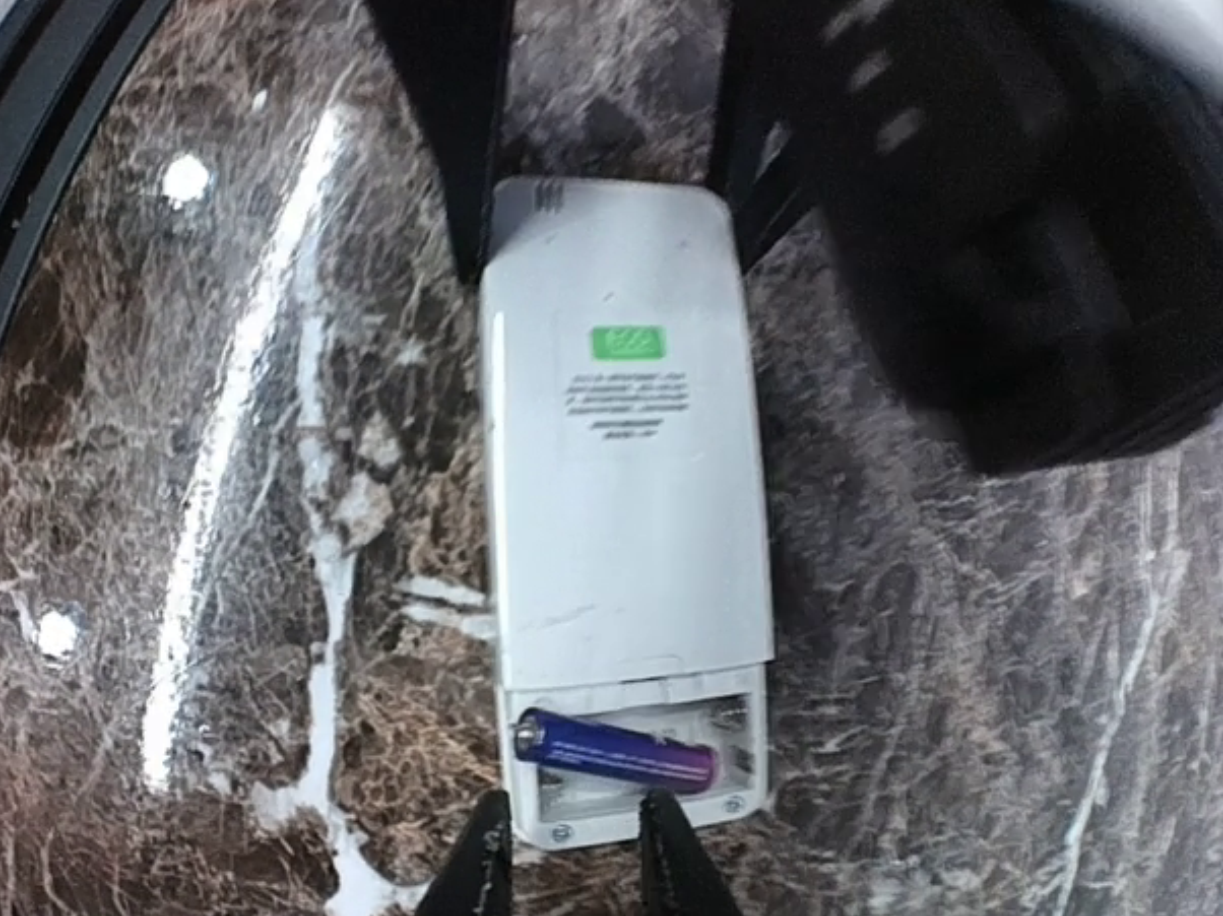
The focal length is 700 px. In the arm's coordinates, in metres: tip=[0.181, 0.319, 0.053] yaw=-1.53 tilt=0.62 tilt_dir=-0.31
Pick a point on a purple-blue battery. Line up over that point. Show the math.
Purple-blue battery: pixel (559, 742)
Spot straight below the gripper: (545, 772)
Gap right in the image: about 0.002 m
Gap up in the image: about 0.006 m
Image right, in the arm's axes = (cos(yaw), sin(yaw)) = (cos(-1.53), sin(-1.53)) = (0.041, -0.999)
Image up, in the arm's axes = (-sin(yaw), cos(yaw)) = (0.999, 0.041)
Move = gap right * image right + gap up * image up = 0.002 * (0.041, -0.999) + 0.006 * (0.999, 0.041) = (0.006, -0.002) m
Target = tip + move = (0.181, 0.319) + (0.006, -0.002) = (0.187, 0.317) m
Length of the move = sqrt(0.006^2 + (-0.002)^2) = 0.006 m
Already lined up (within 0.02 m)? 0.006 < 0.02, so yes
